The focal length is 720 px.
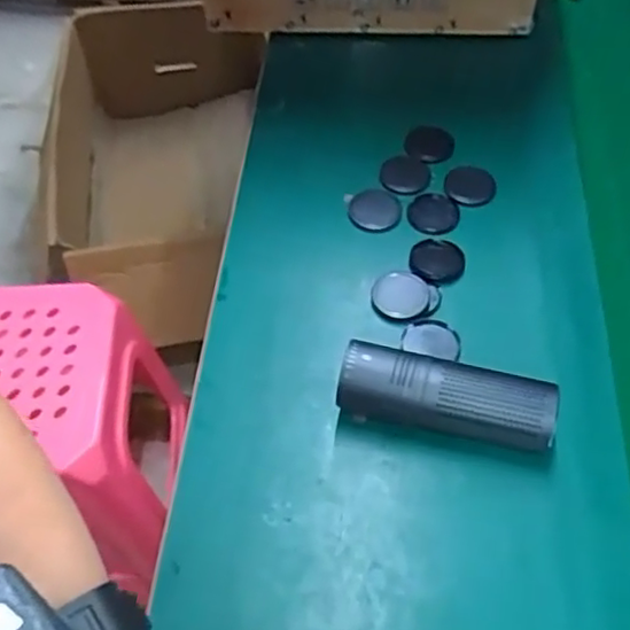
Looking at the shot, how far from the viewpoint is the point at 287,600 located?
1.607 feet

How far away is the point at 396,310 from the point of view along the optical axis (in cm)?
63.5

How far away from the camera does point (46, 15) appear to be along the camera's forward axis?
203.8 cm

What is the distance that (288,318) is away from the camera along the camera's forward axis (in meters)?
0.64

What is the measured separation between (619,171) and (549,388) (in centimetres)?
49.4

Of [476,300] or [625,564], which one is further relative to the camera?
[476,300]

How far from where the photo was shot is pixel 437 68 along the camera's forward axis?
88.6 cm

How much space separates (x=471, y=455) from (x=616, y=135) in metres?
0.55

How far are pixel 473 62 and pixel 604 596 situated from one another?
2.117ft

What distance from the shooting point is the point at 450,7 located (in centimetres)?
85.6

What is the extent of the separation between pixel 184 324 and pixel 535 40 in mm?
692

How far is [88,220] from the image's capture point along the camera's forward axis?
1530 millimetres

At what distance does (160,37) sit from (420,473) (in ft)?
4.54

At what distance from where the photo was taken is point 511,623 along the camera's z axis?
0.48 metres

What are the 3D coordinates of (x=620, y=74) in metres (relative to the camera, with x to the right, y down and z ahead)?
(0.390, -0.306, 0.909)

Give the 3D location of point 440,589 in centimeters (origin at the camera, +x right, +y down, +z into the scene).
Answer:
(8.8, 19.3, 48.9)

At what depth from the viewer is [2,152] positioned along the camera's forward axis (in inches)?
74.10

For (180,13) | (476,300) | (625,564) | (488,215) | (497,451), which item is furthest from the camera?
(180,13)

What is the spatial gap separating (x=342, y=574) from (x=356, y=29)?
2.119 feet

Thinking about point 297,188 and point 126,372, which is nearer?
point 297,188

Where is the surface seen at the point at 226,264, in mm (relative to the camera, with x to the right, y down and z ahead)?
(-81, -46, 673)

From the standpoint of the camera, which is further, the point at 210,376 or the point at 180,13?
the point at 180,13

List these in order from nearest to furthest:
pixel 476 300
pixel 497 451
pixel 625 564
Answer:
pixel 625 564 → pixel 497 451 → pixel 476 300
